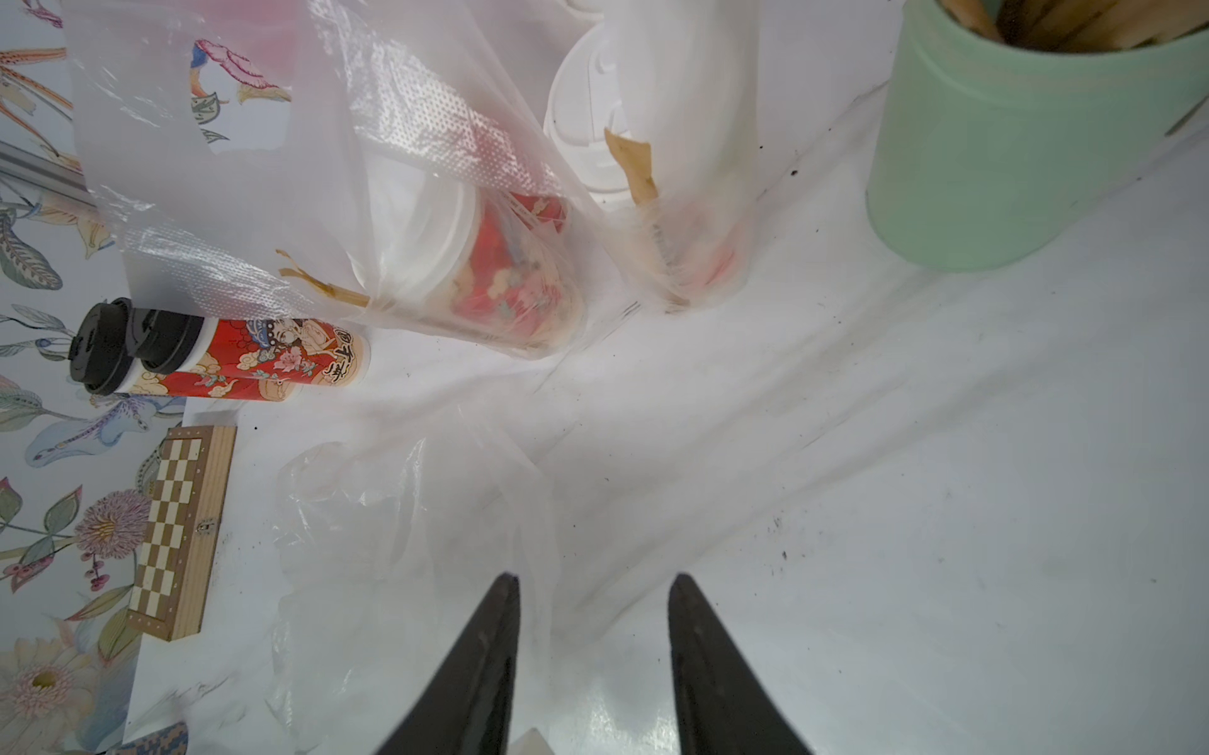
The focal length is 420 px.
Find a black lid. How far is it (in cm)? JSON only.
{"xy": [98, 355], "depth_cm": 38.3}
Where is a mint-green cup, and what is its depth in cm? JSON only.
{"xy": [1014, 129], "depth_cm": 16.9}
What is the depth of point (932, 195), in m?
0.22
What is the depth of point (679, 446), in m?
0.31
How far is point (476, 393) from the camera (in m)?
0.41
